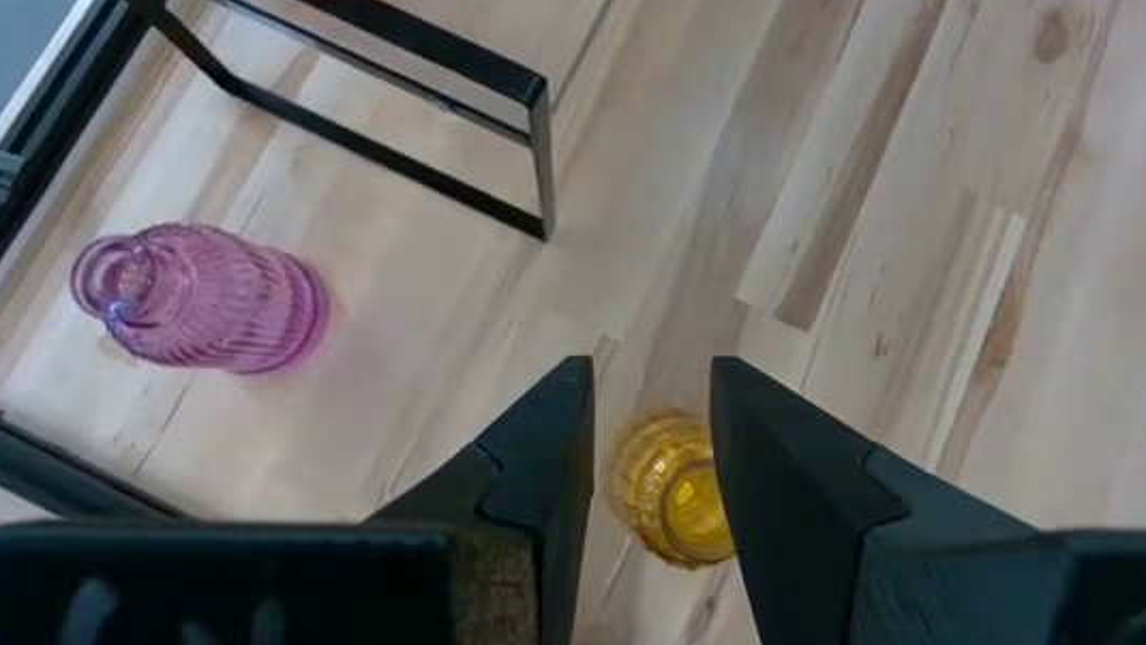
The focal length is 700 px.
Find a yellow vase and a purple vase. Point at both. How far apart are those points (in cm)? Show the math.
Yellow vase: at (667, 498), depth ~ 25.8 cm
Purple vase: at (204, 301), depth ~ 27.5 cm
Offset across the image ~ 19.7 cm
Depth offset = 27.5 - 25.8 = 1.7 cm
Distance = sqrt(offset across the image**2 + depth offset**2) = sqrt(19.7**2 + 1.7**2) = 19.8 cm
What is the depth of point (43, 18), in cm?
42.4
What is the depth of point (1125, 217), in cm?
38.7
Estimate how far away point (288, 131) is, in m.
0.38
